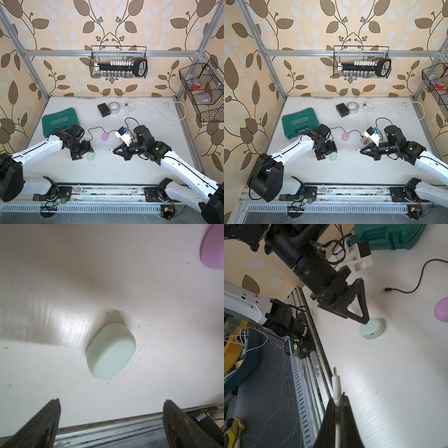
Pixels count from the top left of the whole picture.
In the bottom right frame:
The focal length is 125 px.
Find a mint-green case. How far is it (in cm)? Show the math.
Location: (372, 328)
Edges: (361, 335), (382, 322)
Span in the image = sqrt((382 - 361)^2 + (335 - 322)^2) = 25 px
Real span ≈ 5.9 cm
Depth = focal length * real span / span in the image = 125 * 5.9 / 25 = 29.5 cm
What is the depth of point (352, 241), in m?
0.442
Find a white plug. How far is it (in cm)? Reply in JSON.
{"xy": [336, 383], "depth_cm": 9.4}
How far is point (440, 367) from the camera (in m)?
0.220
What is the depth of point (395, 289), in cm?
32.3
